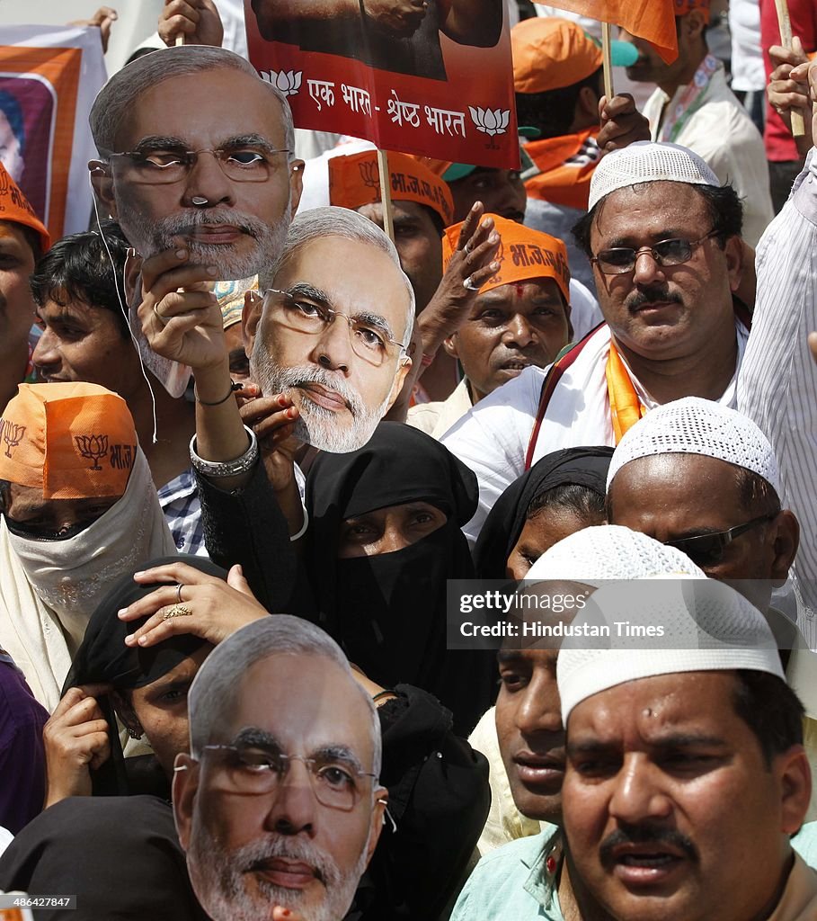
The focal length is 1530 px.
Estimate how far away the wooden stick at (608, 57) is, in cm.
382.8
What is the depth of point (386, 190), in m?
3.223
